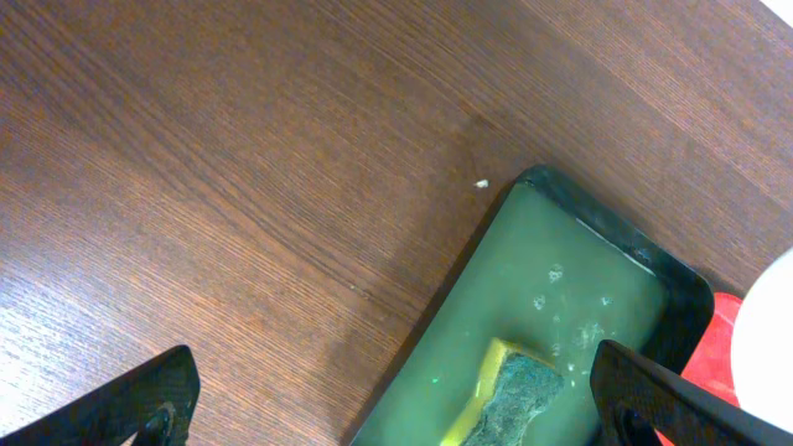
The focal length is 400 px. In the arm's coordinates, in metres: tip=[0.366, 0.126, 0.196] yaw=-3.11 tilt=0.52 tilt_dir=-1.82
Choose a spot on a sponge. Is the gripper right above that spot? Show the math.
Sponge: pixel (518, 384)
Where the gripper would land: (352, 281)
Error right in the image: about 0.119 m
Error up in the image: about -0.073 m
Image right, in the arm's axes = (cos(yaw), sin(yaw)) = (cos(-3.11), sin(-3.11)) = (-1.000, -0.032)
Image up, in the arm's axes = (-sin(yaw), cos(yaw)) = (0.032, -1.000)
Move = error right * image right + error up * image up = 0.119 * (-1.000, -0.032) + (-0.073) * (0.032, -1.000) = (-0.121, 0.069) m
Target = tip + move = (0.366, 0.126) + (-0.121, 0.069) = (0.245, 0.195) m
Distance to move = sqrt((-0.121)^2 + 0.069^2) = 0.139 m
Lined up (within 0.02 m)? 0.139 >= 0.02, so no
